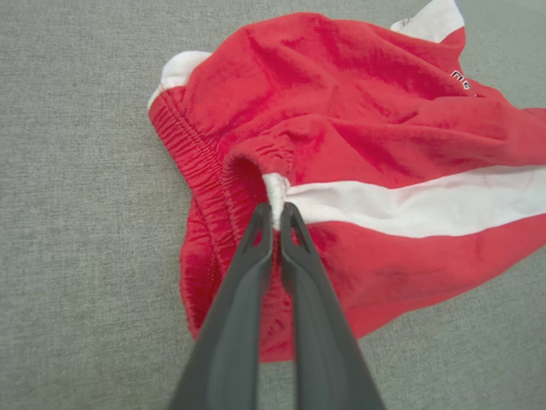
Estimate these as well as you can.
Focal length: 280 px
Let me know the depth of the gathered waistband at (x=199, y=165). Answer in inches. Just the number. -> 5.3
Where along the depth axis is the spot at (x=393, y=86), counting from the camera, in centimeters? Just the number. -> 17.8
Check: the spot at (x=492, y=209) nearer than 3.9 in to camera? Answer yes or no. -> No
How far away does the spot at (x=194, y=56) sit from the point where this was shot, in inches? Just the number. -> 5.2
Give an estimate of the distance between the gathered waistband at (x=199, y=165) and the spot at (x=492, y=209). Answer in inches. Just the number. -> 6.5
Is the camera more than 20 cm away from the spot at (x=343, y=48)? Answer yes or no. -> No
